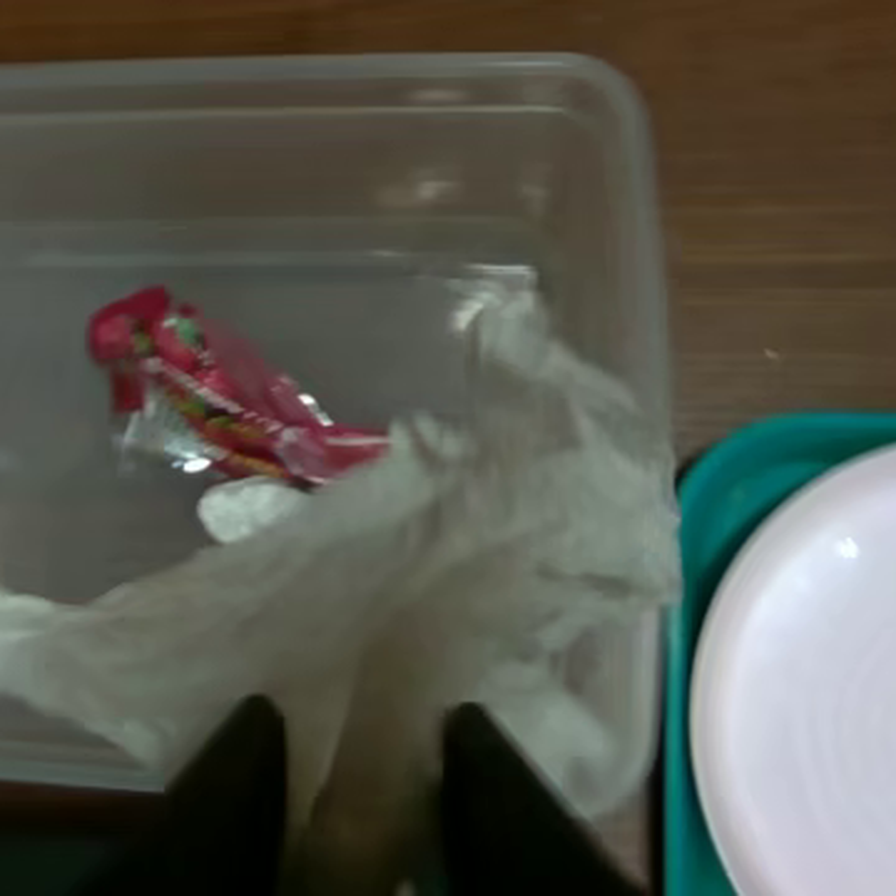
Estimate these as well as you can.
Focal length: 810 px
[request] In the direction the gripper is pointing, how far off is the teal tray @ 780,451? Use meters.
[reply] 0.170
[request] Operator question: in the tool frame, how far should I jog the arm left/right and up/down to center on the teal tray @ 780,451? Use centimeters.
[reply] right by 13.9, down by 4.6
